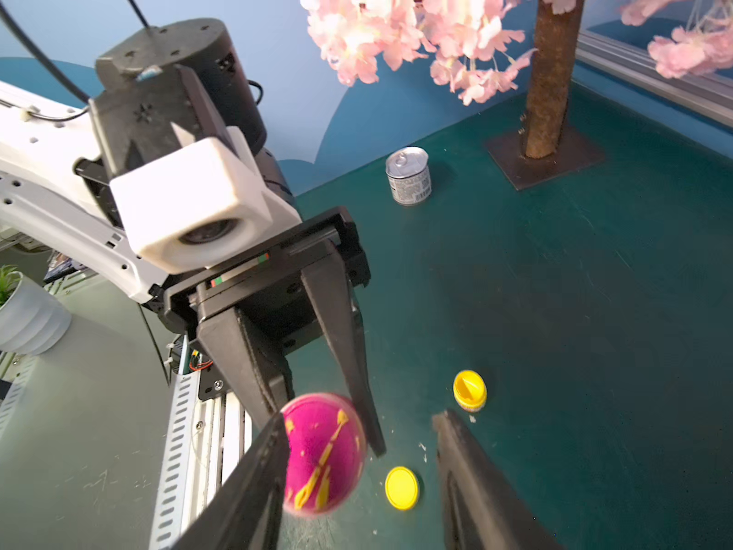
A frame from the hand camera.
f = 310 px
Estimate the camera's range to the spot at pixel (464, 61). 32.1 centimeters.
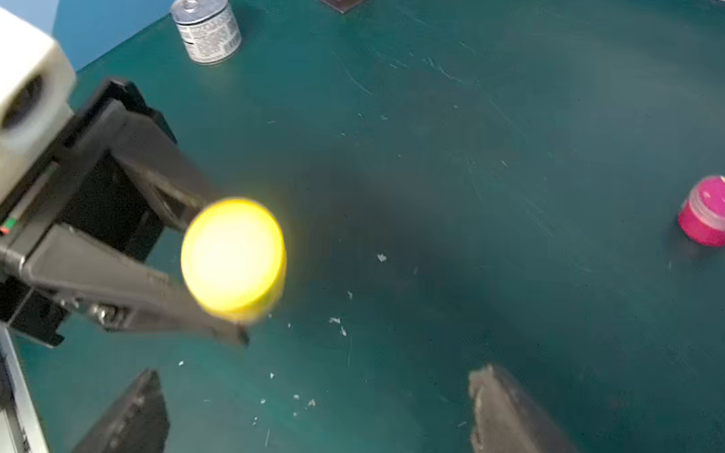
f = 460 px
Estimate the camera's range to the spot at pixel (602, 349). 34.5 centimeters.
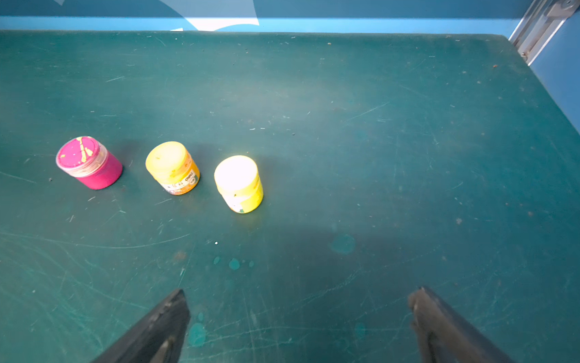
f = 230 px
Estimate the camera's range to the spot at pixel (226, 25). 38.5 centimeters.
